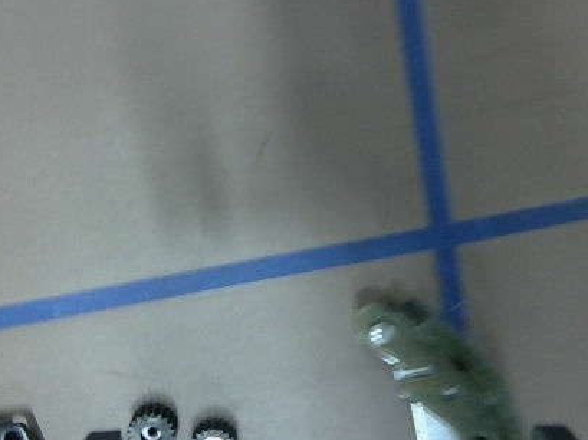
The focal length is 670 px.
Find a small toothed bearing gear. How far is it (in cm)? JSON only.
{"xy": [154, 426], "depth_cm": 28.5}
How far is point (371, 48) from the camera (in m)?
0.272
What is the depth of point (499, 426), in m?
0.275
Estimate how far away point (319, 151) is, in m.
0.278
